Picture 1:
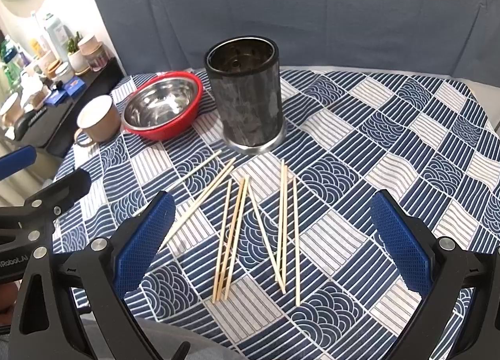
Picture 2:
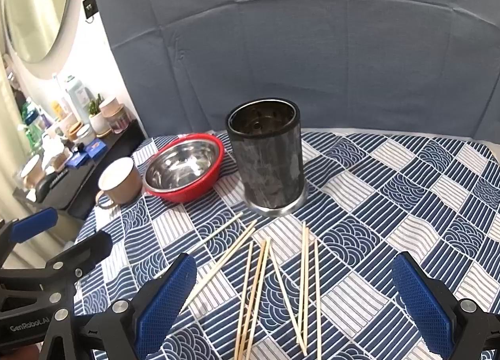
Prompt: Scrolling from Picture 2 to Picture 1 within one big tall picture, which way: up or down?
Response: down

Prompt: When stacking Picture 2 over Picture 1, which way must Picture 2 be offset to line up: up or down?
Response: up

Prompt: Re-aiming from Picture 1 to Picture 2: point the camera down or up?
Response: up

